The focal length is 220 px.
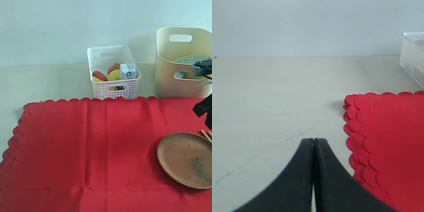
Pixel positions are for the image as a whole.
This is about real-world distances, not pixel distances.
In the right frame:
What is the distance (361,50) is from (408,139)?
37.9 centimetres

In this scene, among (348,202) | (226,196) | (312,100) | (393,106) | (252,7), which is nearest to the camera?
(348,202)

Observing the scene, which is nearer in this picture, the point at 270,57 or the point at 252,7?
the point at 252,7

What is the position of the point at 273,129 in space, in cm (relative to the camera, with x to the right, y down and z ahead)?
(-8.4, 4.4, 41.4)

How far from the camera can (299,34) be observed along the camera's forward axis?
63.4 cm

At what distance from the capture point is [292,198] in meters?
0.065

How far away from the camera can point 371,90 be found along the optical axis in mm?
531

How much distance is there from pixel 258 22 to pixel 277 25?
0.053 meters

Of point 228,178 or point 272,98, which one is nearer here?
point 228,178

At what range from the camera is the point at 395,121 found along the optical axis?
0.422 m

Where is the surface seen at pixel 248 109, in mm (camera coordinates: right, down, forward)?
(-147, 7, 461)

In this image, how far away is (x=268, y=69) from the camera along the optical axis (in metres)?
0.605

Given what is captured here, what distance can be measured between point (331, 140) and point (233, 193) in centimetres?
17.7

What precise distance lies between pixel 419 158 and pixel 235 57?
561mm

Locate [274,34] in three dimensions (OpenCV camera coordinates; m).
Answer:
(-0.127, -0.210, 0.627)

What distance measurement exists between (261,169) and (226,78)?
0.312 m

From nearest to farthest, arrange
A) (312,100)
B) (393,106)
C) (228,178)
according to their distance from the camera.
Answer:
1. (228,178)
2. (393,106)
3. (312,100)

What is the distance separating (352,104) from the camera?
455 mm

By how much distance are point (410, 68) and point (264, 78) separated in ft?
1.276

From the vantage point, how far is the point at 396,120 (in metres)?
0.424

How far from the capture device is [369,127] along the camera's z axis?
410mm

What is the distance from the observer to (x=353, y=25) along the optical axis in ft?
2.071

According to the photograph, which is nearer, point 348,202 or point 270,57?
point 348,202
